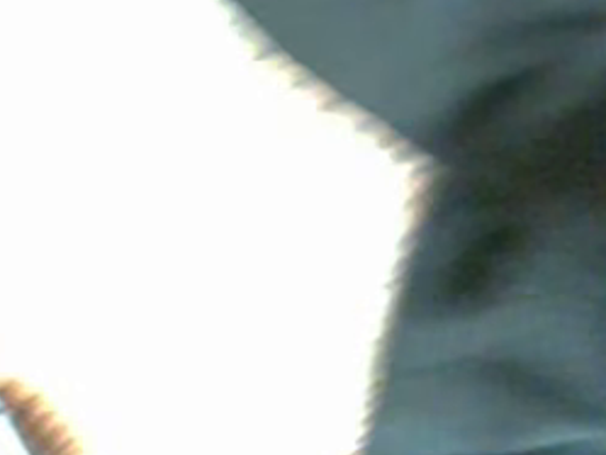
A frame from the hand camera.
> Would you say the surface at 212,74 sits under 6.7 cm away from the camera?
No
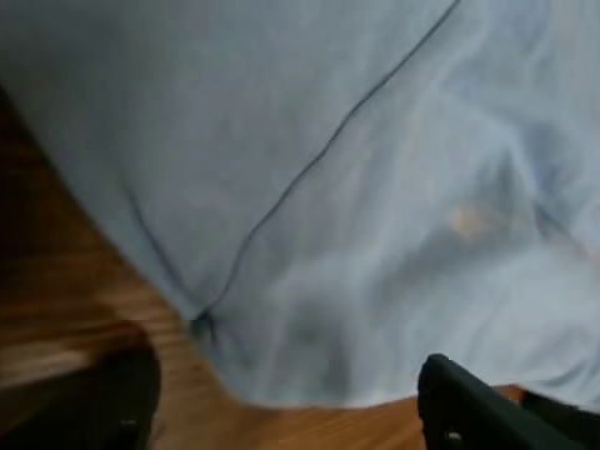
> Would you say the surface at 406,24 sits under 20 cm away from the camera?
Yes
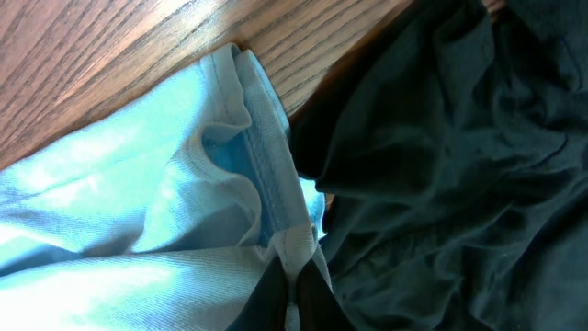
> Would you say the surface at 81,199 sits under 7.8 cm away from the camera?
No
